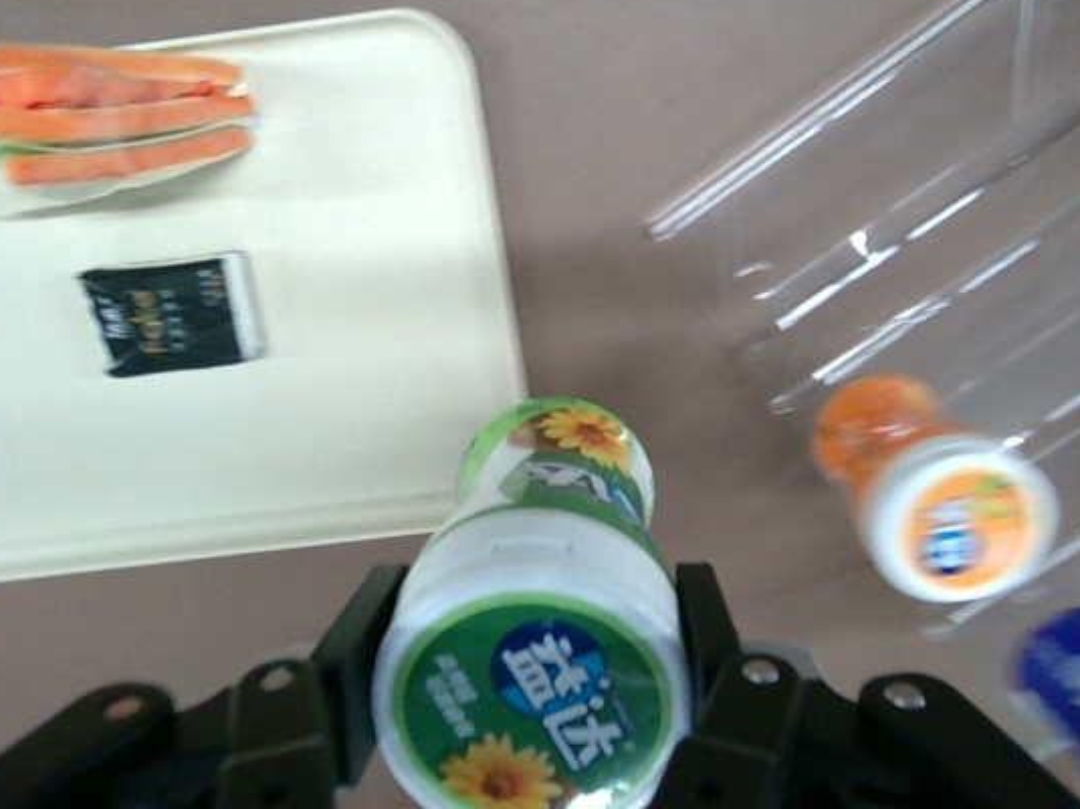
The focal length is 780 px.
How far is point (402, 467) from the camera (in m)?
0.42
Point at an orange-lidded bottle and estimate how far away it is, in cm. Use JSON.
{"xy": [933, 497], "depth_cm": 24.3}
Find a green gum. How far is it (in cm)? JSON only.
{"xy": [537, 646], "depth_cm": 12.5}
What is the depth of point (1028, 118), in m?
0.38
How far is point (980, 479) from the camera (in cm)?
24.2
